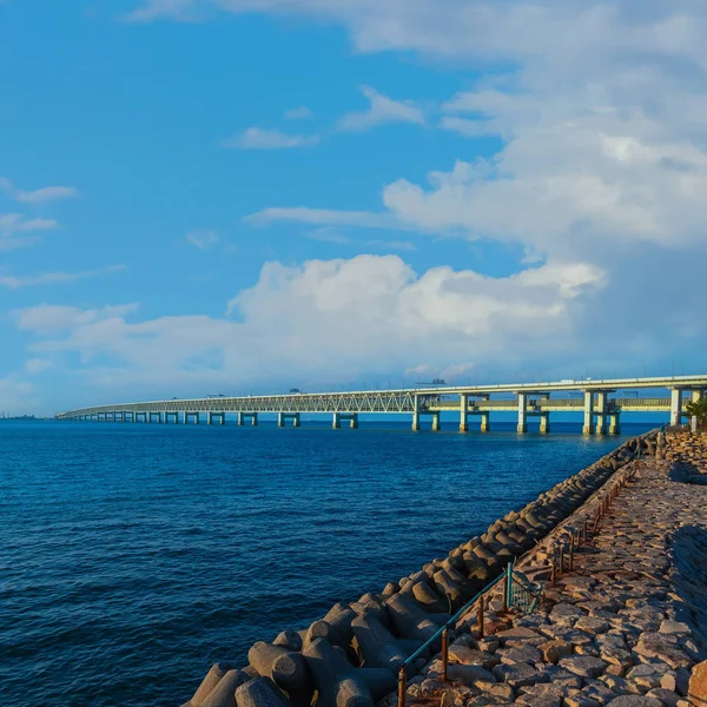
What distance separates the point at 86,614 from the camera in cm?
1769

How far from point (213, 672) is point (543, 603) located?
290 inches

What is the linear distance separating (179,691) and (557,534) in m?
13.3

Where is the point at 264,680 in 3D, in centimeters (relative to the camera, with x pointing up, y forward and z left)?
(-522, 910, 142)

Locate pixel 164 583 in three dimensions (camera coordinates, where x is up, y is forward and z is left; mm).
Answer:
(-8331, 20609, 6840)

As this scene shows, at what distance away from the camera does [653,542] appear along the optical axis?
17938 millimetres

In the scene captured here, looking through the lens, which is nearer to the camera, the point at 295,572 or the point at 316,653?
the point at 316,653

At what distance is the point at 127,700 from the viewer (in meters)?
12.9

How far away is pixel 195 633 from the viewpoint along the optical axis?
16359 millimetres

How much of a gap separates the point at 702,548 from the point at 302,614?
45.7 ft

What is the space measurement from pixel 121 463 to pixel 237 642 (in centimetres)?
5536

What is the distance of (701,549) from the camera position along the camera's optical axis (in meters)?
19.6

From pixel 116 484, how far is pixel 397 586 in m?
36.8

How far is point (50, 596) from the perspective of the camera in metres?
19.3

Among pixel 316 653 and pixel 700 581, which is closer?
pixel 316 653

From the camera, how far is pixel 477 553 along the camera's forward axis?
1948 centimetres

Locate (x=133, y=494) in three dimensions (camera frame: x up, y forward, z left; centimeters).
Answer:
(-1031, 4172, 1609)

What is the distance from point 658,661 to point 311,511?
25519mm

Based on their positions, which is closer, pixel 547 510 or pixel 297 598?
pixel 297 598

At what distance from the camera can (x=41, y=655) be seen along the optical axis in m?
15.1

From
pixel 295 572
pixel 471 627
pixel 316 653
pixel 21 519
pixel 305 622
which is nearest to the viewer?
pixel 316 653

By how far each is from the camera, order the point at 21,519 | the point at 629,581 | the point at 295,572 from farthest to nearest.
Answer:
the point at 21,519 > the point at 295,572 > the point at 629,581

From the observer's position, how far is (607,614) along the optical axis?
39.8 feet
